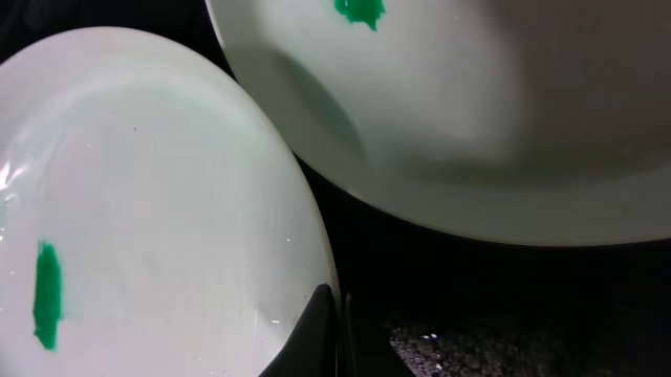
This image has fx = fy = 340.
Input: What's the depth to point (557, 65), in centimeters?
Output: 9.7
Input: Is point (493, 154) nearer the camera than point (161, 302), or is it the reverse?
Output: point (493, 154)
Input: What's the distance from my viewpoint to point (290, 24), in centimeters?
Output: 11.9
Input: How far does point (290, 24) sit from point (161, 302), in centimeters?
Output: 11.5
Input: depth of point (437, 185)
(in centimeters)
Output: 9.8
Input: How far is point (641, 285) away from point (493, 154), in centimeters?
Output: 5.5
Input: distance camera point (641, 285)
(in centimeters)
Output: 9.6
